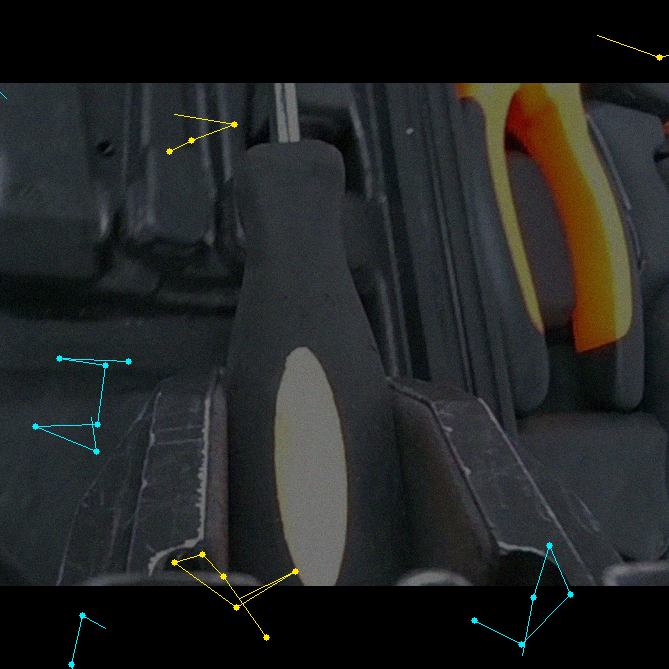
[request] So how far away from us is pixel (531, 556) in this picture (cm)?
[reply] Depth: 6.4 centimeters.
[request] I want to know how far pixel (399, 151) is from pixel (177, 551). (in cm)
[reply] Roughly 11.1 centimeters in a straight line.
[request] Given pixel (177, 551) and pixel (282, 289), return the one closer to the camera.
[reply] I'd say pixel (177, 551).
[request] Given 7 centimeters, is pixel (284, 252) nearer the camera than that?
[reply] no
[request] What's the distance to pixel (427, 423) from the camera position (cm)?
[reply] That's 8.8 centimeters.
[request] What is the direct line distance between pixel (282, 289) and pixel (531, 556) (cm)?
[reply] My estimate is 5.5 centimeters.
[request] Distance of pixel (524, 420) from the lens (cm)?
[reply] About 15.6 centimeters.
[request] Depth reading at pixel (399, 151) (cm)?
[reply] 15.0 centimeters or so.
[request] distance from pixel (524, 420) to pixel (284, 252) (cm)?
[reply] Just about 7.4 centimeters.
